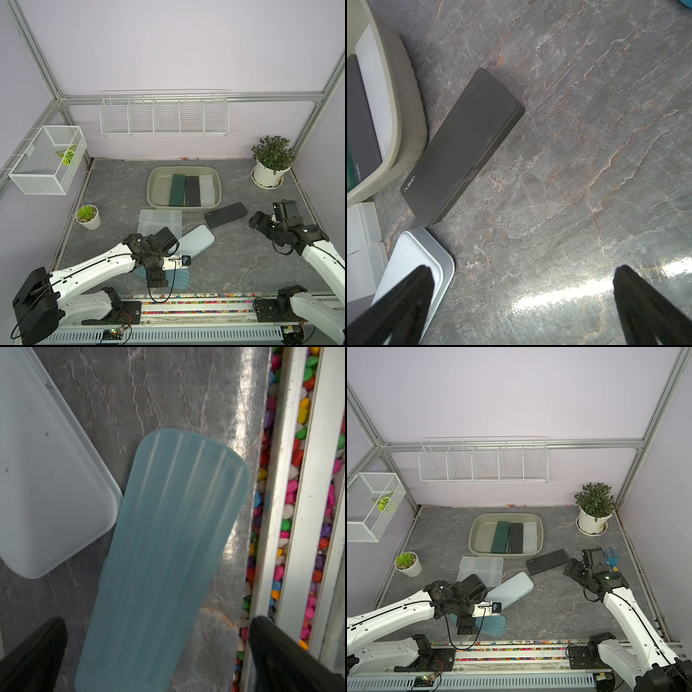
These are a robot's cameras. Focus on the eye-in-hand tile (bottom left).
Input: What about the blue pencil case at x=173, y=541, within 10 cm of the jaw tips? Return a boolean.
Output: true
